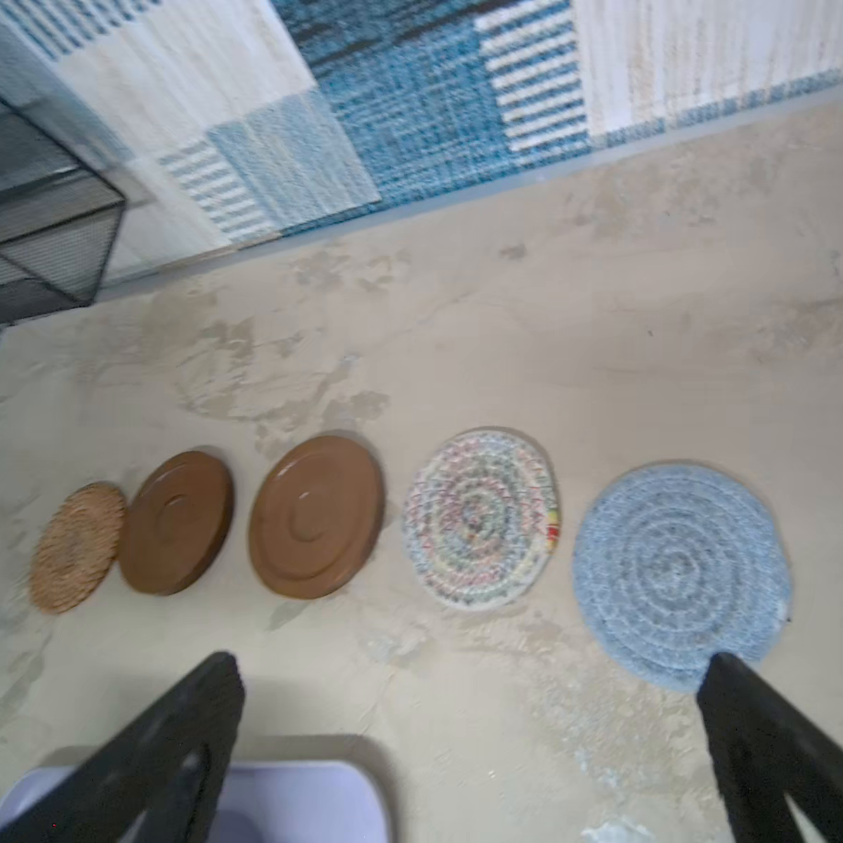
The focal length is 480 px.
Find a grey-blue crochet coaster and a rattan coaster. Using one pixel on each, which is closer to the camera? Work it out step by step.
Grey-blue crochet coaster: pixel (683, 589), depth: about 24.5 cm
Rattan coaster: pixel (79, 542), depth: about 42.1 cm
Compare the depths: 24.5 < 42.1
Closer to the camera: grey-blue crochet coaster
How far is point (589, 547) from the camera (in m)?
0.269
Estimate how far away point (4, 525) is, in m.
0.478
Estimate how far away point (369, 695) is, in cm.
28.5
